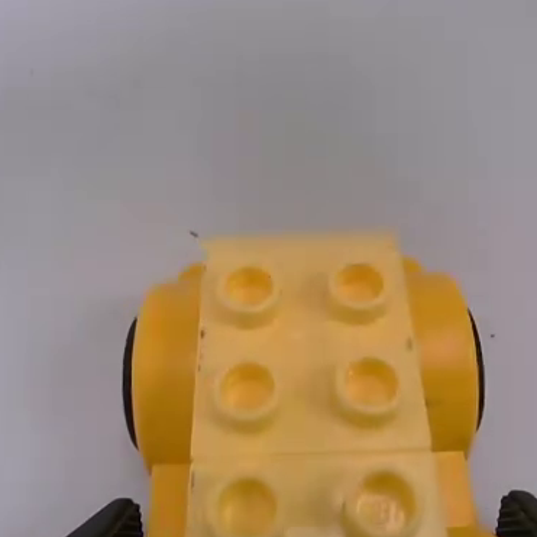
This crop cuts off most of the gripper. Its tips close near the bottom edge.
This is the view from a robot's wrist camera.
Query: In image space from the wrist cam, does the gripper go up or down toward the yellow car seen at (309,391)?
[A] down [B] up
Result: B
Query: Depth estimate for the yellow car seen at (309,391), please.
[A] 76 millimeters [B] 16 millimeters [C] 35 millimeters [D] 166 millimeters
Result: A
